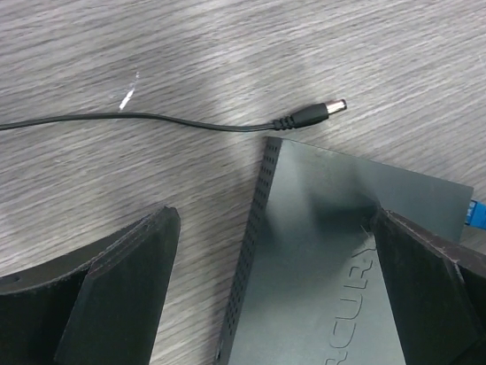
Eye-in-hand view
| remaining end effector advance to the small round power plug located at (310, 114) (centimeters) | 3.8 |
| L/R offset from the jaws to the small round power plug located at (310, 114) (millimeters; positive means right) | 15 |
